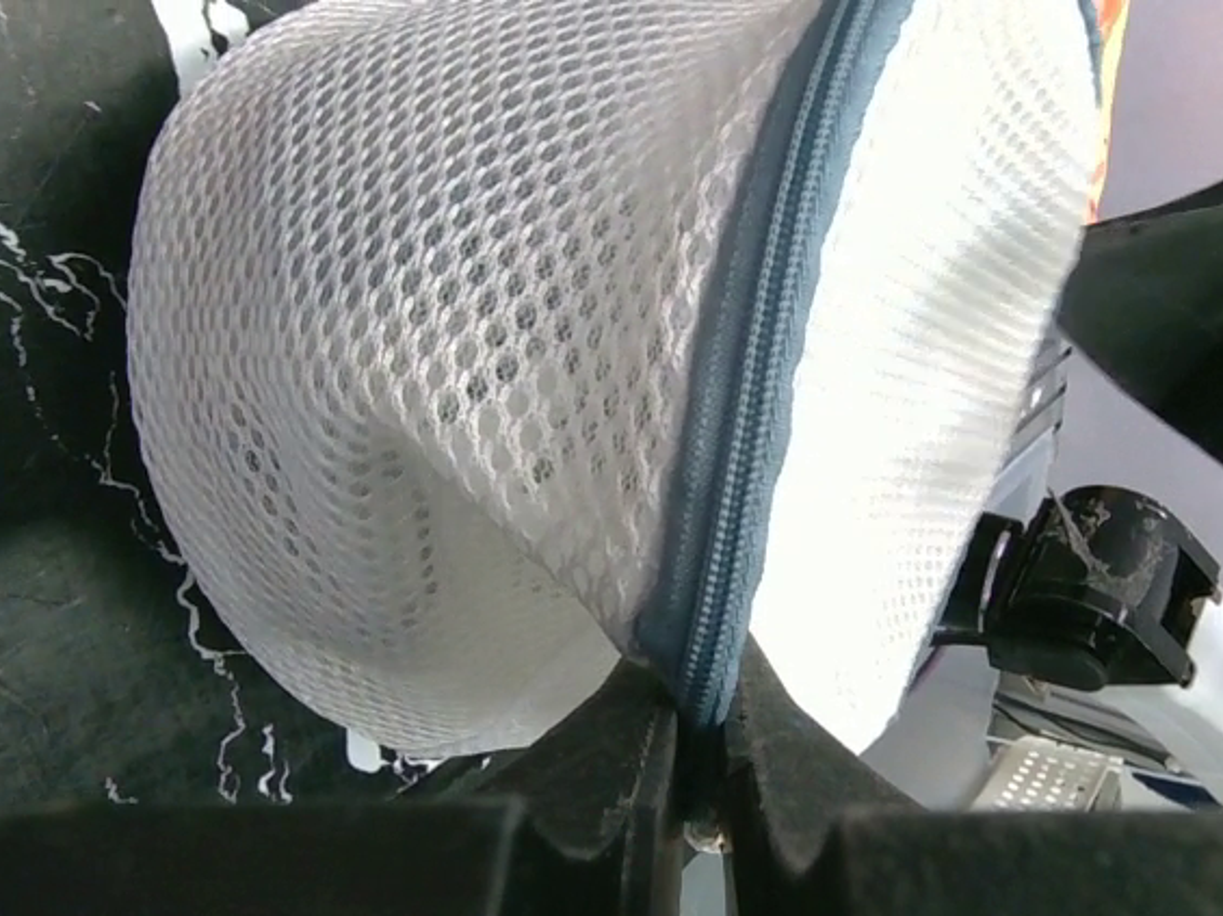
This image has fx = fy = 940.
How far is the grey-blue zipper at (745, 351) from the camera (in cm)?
10.7
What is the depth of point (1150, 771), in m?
0.76
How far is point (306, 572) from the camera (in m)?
0.15
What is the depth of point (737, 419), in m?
0.10
